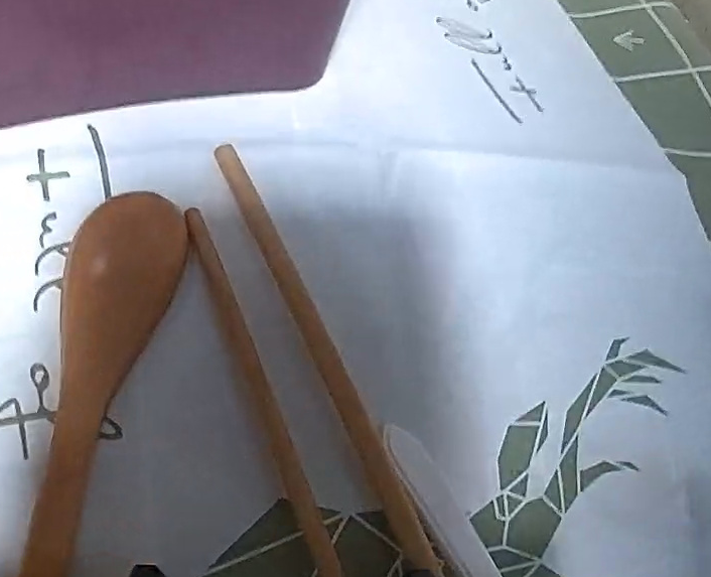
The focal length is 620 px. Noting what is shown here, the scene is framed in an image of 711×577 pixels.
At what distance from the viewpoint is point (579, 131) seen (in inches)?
9.21

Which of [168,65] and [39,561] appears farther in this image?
[168,65]

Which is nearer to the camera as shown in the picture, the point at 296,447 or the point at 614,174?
the point at 296,447

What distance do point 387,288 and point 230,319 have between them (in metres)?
0.04

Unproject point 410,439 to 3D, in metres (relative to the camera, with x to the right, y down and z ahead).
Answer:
(0.014, 0.036, 0.146)

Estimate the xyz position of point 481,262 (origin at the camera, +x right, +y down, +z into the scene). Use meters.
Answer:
(0.037, -0.008, 0.182)

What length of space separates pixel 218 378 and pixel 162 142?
0.252 ft

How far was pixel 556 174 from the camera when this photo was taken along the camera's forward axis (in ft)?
0.70

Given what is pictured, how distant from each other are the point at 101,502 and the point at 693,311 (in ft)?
0.66

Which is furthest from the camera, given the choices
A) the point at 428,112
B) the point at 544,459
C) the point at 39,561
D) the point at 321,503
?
the point at 428,112

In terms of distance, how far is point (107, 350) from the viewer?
0.437 ft

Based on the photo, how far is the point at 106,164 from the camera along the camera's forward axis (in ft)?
0.54

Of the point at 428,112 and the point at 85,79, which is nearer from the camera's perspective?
the point at 85,79

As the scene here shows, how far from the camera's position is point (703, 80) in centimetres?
26.7

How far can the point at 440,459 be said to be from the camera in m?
0.15

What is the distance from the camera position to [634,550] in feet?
0.49

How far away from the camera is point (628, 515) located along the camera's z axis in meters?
0.15

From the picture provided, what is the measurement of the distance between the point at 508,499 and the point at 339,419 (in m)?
0.05

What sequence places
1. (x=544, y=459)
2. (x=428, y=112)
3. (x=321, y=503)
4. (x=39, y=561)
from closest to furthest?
(x=39, y=561), (x=321, y=503), (x=544, y=459), (x=428, y=112)

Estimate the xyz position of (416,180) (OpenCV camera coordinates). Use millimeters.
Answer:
(19, -34, 191)

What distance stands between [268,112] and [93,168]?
0.06 m

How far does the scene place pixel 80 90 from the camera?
0.17 metres
